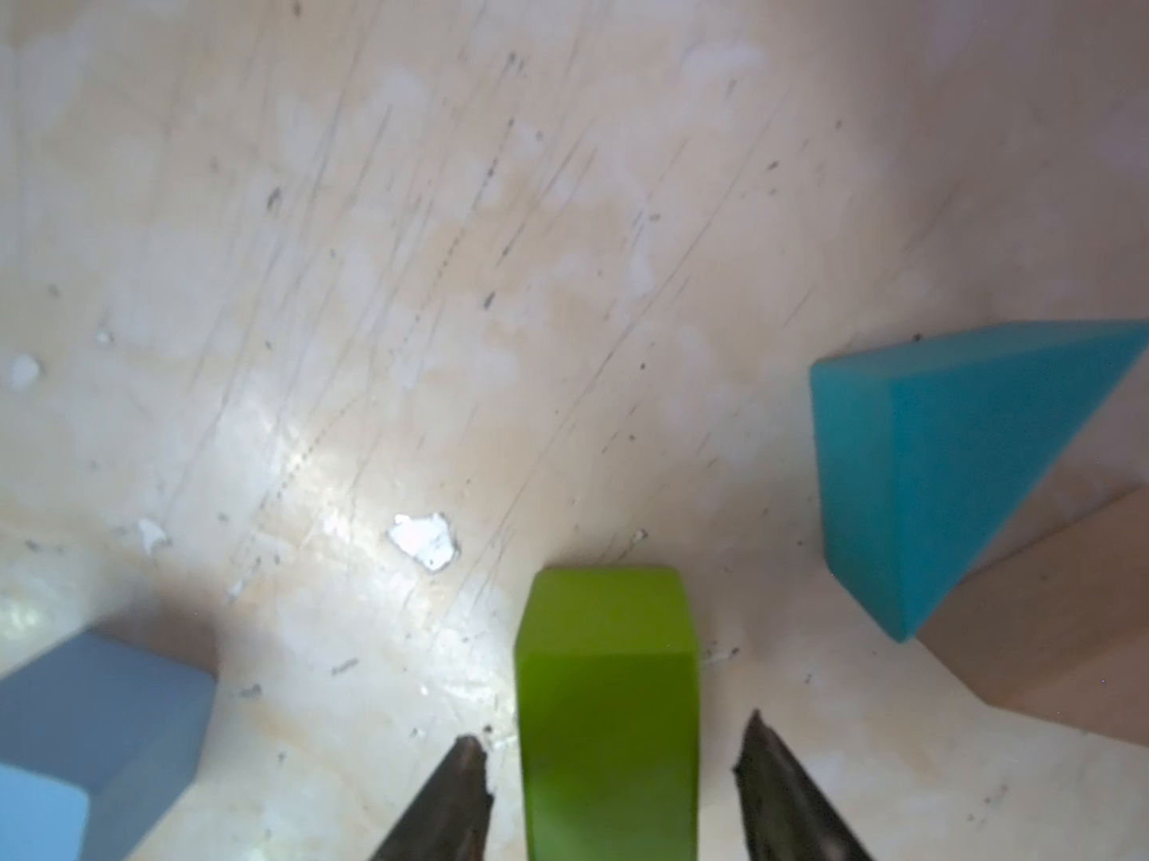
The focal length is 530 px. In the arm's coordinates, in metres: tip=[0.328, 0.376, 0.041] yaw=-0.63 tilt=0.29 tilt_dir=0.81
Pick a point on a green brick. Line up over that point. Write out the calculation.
Green brick: pixel (608, 743)
Going straight down, the gripper lands at: (616, 762)
Gap right in the image ≈ -0.001 m
Gap up in the image ≈ 0.009 m
Image right, in the arm's axes = (cos(yaw), sin(yaw)) = (cos(-0.63), sin(-0.63)) = (0.808, -0.589)
Image up, in the arm's axes = (-sin(yaw), cos(yaw)) = (0.589, 0.808)
Move = gap right × image right + gap up × image up = -0.001 × (0.808, -0.589) + 0.009 × (0.589, 0.808) = (0.004, 0.008) m
Goal = tip + move = (0.328, 0.376) + (0.004, 0.008) = (0.332, 0.384) m
Distance to move = √(0.004² + 0.008²) = 0.009 m
Lined up already (within 0.02 m)? 0.009 < 0.02, so yes
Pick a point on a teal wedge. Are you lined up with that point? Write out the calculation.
Teal wedge: pixel (931, 461)
Going straight down, the gripper lands at: (616, 762)
Gap right in the image ≈ 0.049 m
Gap up in the image ≈ 0.052 m
Image right, in the arm's axes = (cos(yaw), sin(yaw)) = (cos(-0.63), sin(-0.63)) = (0.808, -0.589)
Image up, in the arm's axes = (-sin(yaw), cos(yaw)) = (0.589, 0.808)
Move = gap right × image right + gap up × image up = 0.049 × (0.808, -0.589) + 0.052 × (0.589, 0.808) = (0.070, 0.013) m
Goal = tip + move = (0.328, 0.376) + (0.070, 0.013) = (0.398, 0.389) m
Distance to move = √(0.070² + 0.013²) = 0.071 m
Lined up (within 0.02 m)? 0.071 ≥ 0.02, so no
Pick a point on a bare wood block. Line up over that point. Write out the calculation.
Bare wood block: pixel (1130, 627)
Going straight down, the gripper lands at: (616, 762)
Gap right in the image ≈ 0.087 m
Gap up in the image ≈ 0.025 m
Image right, in the arm's axes = (cos(yaw), sin(yaw)) = (cos(-0.63), sin(-0.63)) = (0.808, -0.589)
Image up, in the arm's axes = (-sin(yaw), cos(yaw)) = (0.589, 0.808)
Move = gap right × image right + gap up × image up = 0.087 × (0.808, -0.589) + 0.025 × (0.589, 0.808) = (0.085, -0.031) m
Goal = tip + move = (0.328, 0.376) + (0.085, -0.031) = (0.413, 0.345) m
Distance to move = √(0.085² + (-0.031)²) = 0.090 m
Lined up already (within 0.02 m)? 0.090 ≥ 0.02, so no
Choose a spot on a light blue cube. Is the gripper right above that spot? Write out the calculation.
Light blue cube: pixel (23, 785)
Going straight down, the gripper lands at: (616, 762)
Gap right in the image ≈ -0.097 m
Gap up in the image ≈ 0.002 m
Image right, in the arm's axes = (cos(yaw), sin(yaw)) = (cos(-0.63), sin(-0.63)) = (0.808, -0.589)
Image up, in the arm's axes = (-sin(yaw), cos(yaw)) = (0.589, 0.808)
Move = gap right × image right + gap up × image up = -0.097 × (0.808, -0.589) + 0.002 × (0.589, 0.808) = (-0.077, 0.059) m
Goal = tip + move = (0.328, 0.376) + (-0.077, 0.059) = (0.251, 0.435) m
Distance to move = √((-0.077)² + 0.059²) = 0.097 m
Lined up (within 0.02 m)? 0.097 ≥ 0.02, so no
